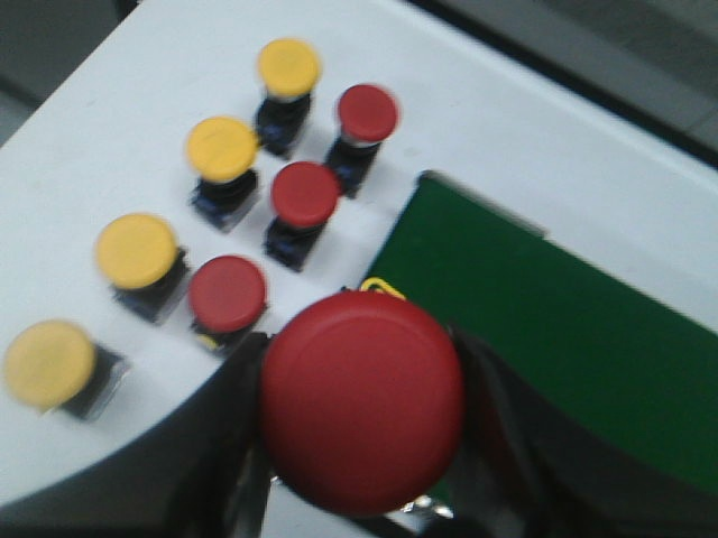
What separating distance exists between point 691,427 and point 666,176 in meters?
0.215

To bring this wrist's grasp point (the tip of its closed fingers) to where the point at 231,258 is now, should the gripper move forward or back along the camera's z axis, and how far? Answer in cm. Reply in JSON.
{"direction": "forward", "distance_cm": 16.3}

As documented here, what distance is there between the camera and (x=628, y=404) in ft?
0.956

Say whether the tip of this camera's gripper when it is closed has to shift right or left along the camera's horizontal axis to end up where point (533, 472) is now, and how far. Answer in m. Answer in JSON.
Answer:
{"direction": "right", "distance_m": 0.022}

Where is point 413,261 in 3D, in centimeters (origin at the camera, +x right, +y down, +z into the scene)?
(2.9, 0.8, 30.0)

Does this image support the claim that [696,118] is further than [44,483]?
Yes

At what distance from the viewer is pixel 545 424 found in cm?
7.8

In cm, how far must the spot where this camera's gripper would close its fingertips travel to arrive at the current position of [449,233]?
20.3

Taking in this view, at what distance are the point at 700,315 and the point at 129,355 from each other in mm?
384

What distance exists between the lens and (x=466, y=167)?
409mm

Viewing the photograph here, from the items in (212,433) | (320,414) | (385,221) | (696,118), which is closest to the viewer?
(212,433)

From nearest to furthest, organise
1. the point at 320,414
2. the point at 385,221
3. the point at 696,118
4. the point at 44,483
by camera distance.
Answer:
the point at 320,414
the point at 44,483
the point at 385,221
the point at 696,118

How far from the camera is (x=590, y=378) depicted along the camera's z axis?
29.3 centimetres

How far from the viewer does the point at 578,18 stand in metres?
0.391

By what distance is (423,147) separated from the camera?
409mm

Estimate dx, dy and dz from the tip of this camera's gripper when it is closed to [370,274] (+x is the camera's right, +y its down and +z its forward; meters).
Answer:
(0.006, -0.018, 0.183)

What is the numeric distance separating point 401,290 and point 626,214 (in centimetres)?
22.0

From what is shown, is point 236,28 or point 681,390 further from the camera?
point 236,28

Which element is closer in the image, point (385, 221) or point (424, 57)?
point (385, 221)

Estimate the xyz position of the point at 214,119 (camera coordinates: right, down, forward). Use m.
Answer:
(-0.080, -0.070, 0.305)

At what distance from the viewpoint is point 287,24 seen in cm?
42.9

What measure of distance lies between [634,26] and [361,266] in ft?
0.794

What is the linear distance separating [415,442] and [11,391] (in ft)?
0.724

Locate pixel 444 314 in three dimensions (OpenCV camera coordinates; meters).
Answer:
(0.045, 0.036, 0.293)

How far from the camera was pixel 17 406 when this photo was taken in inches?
12.13

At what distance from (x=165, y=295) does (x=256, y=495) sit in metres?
0.231

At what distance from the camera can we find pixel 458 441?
0.101 meters
